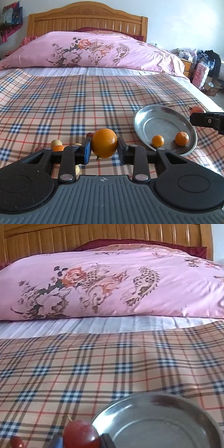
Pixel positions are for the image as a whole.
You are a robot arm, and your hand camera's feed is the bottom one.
In camera coordinates, the surface at [204, 398] has a depth of 39 centimeters.
Given the surface at [17, 275] and the surface at [68, 444], the farther one from the lens is the surface at [17, 275].
The z-distance from the camera to the dark red round fruit at pixel [81, 439] is 12 centimeters.
Relative to the camera, the surface at [206, 392] sits at a depth of 41 centimeters.
The range from the camera to the surface at [89, 348] is 61 centimeters.
Comparing how far the surface at [98, 317] and the surface at [194, 394] are from the camera, the nearer is the surface at [194, 394].
Taking depth into account, the dark red round fruit at pixel [81, 439] and the surface at [206, 392] are 35 centimeters apart.
